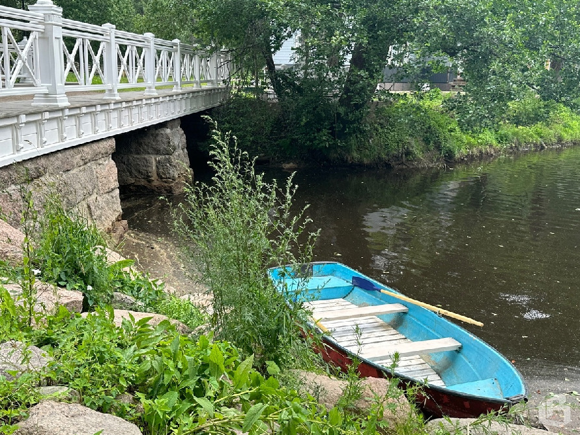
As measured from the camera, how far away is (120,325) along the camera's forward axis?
4492 millimetres

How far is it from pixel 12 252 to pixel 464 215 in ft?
43.5

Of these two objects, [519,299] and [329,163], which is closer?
[519,299]

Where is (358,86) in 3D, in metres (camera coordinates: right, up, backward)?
(2.22, 4.27, -20.77)

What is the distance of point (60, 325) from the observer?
4038 mm

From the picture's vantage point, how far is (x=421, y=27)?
62.6ft

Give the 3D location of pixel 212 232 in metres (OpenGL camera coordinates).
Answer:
(-0.63, -0.12, -5.17)

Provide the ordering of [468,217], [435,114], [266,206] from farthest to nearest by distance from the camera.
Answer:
[435,114] → [468,217] → [266,206]

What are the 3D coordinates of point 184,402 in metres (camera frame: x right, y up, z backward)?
(-0.56, -0.99, -3.39)

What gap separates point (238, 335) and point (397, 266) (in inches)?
308

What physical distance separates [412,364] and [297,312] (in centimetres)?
287

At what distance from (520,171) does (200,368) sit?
21.8 meters

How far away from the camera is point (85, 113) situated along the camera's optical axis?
10.4 metres

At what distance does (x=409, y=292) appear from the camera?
10.7 metres

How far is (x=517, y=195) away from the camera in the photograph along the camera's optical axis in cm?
1939

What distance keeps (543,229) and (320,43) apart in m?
8.49

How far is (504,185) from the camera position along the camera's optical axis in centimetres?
2072

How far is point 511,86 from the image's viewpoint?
18525 millimetres

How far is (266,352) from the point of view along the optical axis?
473cm

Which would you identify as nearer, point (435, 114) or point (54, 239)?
point (54, 239)

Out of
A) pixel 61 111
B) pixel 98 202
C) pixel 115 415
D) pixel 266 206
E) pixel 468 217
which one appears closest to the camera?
pixel 115 415

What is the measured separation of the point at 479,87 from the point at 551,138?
42.4ft

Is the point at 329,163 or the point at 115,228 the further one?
the point at 329,163
